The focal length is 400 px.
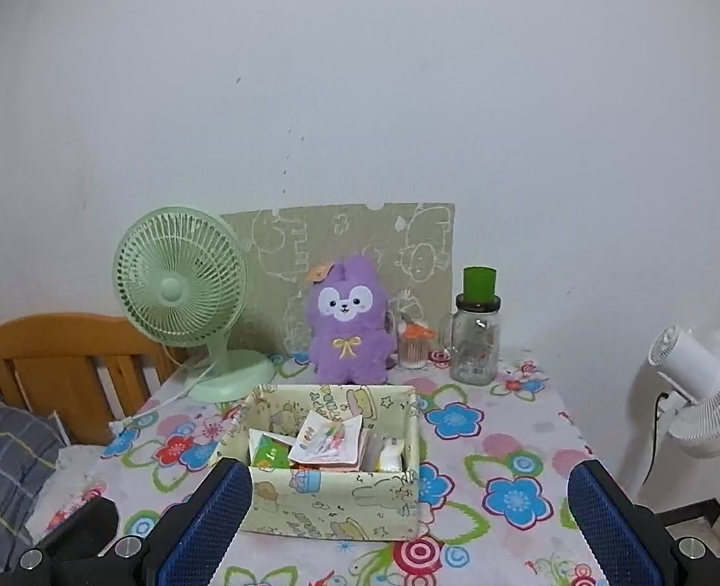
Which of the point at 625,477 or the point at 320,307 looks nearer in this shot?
the point at 320,307

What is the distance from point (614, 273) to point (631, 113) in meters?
0.34

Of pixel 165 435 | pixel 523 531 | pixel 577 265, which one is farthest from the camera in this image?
pixel 577 265

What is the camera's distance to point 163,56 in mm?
633

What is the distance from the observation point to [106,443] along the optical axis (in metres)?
0.88

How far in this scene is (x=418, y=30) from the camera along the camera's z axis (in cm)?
59.5

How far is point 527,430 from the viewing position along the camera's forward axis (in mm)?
493

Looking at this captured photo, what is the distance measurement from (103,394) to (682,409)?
137.0 cm

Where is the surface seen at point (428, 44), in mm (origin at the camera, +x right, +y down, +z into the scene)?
(104, -452, 602)

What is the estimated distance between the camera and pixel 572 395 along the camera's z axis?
76.3 cm

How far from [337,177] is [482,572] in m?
0.64

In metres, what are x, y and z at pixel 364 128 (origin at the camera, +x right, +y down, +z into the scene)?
(0.002, -0.292, 0.661)

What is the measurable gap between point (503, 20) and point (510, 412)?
2.266ft

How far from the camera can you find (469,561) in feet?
0.99

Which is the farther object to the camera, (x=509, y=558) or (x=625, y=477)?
(x=625, y=477)

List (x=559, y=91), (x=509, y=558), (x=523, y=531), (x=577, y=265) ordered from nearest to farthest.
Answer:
(x=509, y=558) < (x=523, y=531) < (x=559, y=91) < (x=577, y=265)

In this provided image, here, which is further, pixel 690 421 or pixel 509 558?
pixel 690 421

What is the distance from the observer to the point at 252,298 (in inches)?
30.36

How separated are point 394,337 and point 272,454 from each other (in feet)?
1.25

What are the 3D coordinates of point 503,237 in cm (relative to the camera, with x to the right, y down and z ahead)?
(26.0, -10.7, 69.1)

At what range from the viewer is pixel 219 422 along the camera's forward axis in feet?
1.86

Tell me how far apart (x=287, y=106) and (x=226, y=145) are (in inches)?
5.32

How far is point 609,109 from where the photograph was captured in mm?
593
